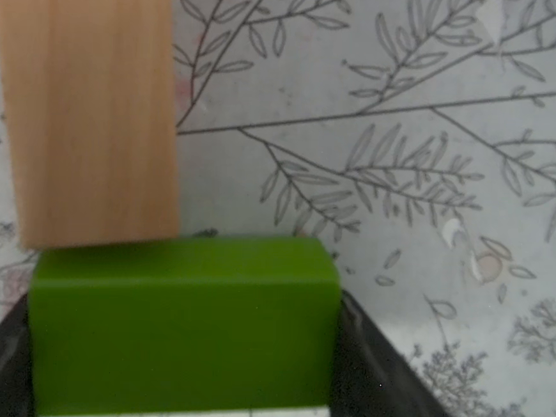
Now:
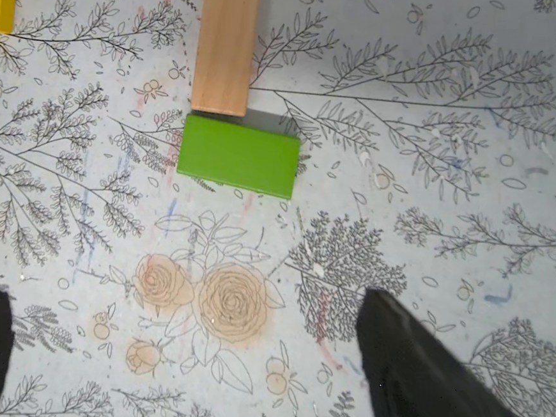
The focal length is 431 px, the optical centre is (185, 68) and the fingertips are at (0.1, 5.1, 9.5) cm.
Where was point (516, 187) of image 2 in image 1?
out of view
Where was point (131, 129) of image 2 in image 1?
out of view
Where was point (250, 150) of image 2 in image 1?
[209, 328]
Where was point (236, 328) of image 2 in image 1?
out of view
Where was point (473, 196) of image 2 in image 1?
out of view
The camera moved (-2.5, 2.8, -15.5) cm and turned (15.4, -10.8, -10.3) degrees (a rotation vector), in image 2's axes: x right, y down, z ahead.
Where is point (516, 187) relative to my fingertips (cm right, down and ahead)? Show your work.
Match in image 1: out of view, so can't triangulate
Estimated depth ≈ 22.0 cm
Right of the camera ≈ 16.9 cm
Down from the camera ≈ 5.7 cm
Offset = (right, down, depth) - fingertips = (16.9, 5.7, 22.0) - (0.1, 5.1, 9.5) = (16.8, 0.6, 12.5) cm
Would closing now pinch that exact spot? no
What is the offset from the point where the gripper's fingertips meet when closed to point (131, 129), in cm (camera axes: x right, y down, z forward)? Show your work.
Match in image 1: out of view, so can't triangulate
Estimated depth ≈ 24.5 cm
Right of the camera ≈ -3.1 cm
Down from the camera ≈ 3.2 cm
Offset = (right, down, depth) - fingertips = (-3.1, 3.2, 24.5) - (0.1, 5.1, 9.5) = (-3.2, -1.9, 15.0) cm
Would closing now pinch that exact spot? no
